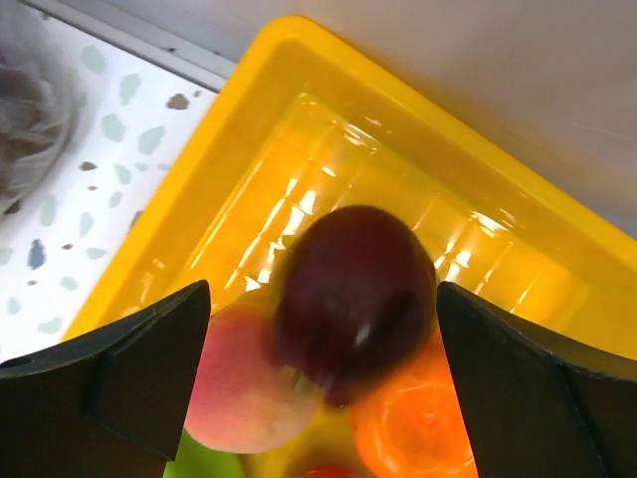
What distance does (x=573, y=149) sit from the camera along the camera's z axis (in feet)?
0.608

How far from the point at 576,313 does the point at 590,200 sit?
0.227 feet

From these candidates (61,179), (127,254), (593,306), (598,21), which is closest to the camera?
(598,21)

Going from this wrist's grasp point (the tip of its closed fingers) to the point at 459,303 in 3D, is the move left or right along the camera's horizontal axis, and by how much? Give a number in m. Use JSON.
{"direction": "right", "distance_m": 0.044}

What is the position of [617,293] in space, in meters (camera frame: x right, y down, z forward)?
(0.162, 0.027, 0.215)

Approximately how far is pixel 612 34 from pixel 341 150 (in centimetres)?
14.7

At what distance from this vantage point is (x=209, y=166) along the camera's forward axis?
0.199 m

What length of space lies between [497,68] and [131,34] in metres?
0.227

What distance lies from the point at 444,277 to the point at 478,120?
0.094m

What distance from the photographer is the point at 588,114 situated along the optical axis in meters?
0.160

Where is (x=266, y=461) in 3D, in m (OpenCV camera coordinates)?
(-0.039, 0.140, 0.251)

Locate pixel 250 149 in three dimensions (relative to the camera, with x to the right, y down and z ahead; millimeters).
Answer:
(-45, -56, 231)

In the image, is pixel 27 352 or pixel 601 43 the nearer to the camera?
pixel 601 43

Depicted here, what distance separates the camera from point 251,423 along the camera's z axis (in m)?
0.182

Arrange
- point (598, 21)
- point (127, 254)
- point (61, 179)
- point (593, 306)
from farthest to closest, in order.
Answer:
point (61, 179), point (593, 306), point (127, 254), point (598, 21)

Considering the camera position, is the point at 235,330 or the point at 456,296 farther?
the point at 235,330

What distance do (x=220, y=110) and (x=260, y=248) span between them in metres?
0.090

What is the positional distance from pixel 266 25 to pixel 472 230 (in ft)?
0.533

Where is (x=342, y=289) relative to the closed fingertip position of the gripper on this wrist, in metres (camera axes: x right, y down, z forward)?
(0.008, 0.000, 0.009)

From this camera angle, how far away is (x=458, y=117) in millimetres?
205

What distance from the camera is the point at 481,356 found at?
4.26 inches

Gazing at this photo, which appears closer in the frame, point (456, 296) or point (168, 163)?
point (456, 296)

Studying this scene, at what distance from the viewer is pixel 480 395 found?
109 millimetres

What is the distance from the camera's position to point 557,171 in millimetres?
207

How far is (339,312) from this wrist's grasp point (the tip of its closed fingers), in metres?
0.014

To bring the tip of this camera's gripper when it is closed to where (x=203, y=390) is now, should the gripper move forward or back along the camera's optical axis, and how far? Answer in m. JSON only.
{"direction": "forward", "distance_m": 0.036}

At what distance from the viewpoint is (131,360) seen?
0.090 metres
